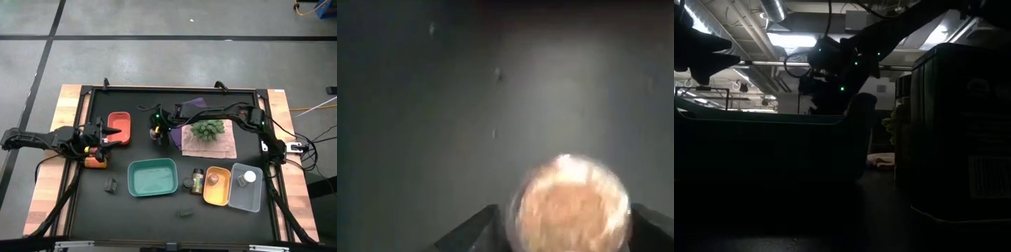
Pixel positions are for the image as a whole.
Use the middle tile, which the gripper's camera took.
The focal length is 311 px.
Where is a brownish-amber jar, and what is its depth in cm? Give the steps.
Location: (568, 218)
Endpoints: (521, 191), (619, 251)
Apparent span = sqrt((619 - 521)**2 + (251 - 191)**2) = 115 px
True span ~ 3.7 cm
Distance = focal length * true span / apparent span = 311 * 3.7 / 115 = 10.0 cm
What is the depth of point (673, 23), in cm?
16.7
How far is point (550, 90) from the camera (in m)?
0.158
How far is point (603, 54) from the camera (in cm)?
16.3
